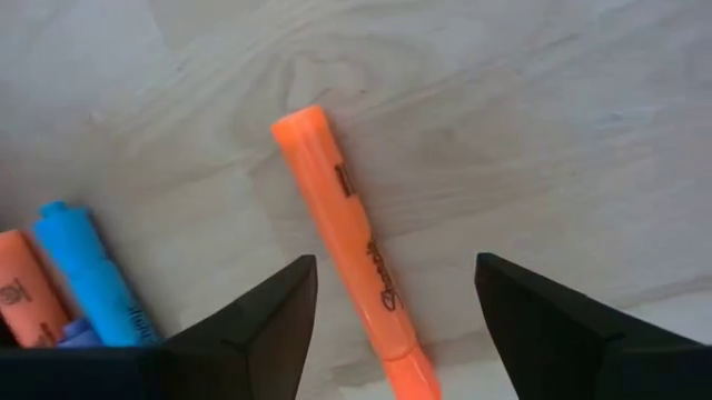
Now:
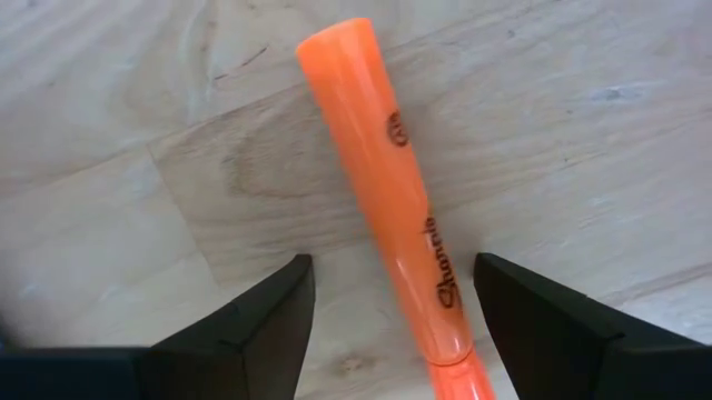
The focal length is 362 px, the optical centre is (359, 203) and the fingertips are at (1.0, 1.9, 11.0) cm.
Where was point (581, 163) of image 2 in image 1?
[588, 176]
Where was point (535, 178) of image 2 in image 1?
[544, 189]
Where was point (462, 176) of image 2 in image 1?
[480, 187]
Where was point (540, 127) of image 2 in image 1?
[546, 146]
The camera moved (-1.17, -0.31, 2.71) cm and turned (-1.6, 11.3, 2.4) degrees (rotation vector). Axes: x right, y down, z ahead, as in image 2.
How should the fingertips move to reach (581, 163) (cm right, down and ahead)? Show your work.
In image 1: (588, 176)
Lens distortion: small
Without the rotation = (588, 176) rotated by (1.6, -11.3, -2.4) degrees = (497, 162)
Disparity in x = 497 − 581 = -84 px
Pixels from centre = 497 − 359 = 138 px
Depth = (focal length × move right − pixels from centre × move ahead) / disparity = (362 × (-1.17) − 138 × 2.71) / (-84) = (-423.54 − 373.98) / (-84) = -797.52 / (-84) = 9.5 cm
Right of the camera = (x − centre x) × depth / focal length = (581 − 359) × 9.5 / 362 = 5.8 cm
Down from the camera = (y − centre y) × depth / focal length = (163 − 203) × 9.5 / 362 = -1.0 cm
From the fingertips = (right, down, depth) − fingertips = (5.8, -1.0, 9.5) − (1.0, 1.9, 11.0) = (4.8, -2.9, -1.5) cm
If I closed now, would that point be between the fingertips? no
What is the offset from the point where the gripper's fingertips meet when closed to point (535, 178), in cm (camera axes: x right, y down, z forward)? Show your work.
In image 1: (544, 189)
Lens distortion: small
Without the rotation = (544, 189) rotated by (1.6, -11.3, -2.4) degrees = (461, 175)
Disparity in x = 461 − 535 = -74 px
Pixels from centre = 461 − 359 = 102 px
Depth = (focal length × move right − pixels from centre × move ahead) / disparity = (362 × (-1.17) − 102 × 2.71) / (-74) = (-423.54 − 276.42) / (-74) = -699.96 / (-74) = 9.5 cm
Right of the camera = (x − centre x) × depth / focal length = (535 − 359) × 9.5 / 362 = 4.6 cm
Down from the camera = (y − centre y) × depth / focal length = (178 − 203) × 9.5 / 362 = -0.7 cm
From the fingertips = (right, down, depth) − fingertips = (4.6, -0.7, 9.5) − (1.0, 1.9, 11.0) = (3.6, -2.6, -1.5) cm
If I closed now, would that point be between the fingertips? no
